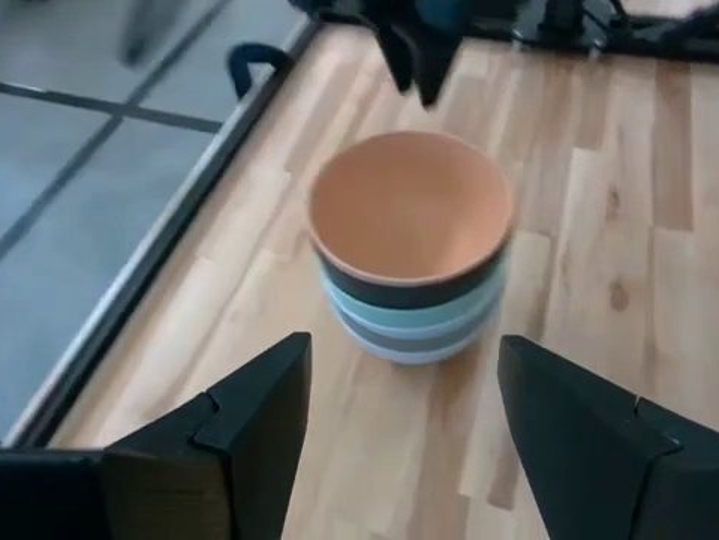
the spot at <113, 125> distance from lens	210 centimetres
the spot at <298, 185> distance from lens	59 centimetres
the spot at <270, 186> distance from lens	59 centimetres
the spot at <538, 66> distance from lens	67 centimetres
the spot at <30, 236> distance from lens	178 centimetres
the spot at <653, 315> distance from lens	45 centimetres
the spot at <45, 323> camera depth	156 centimetres
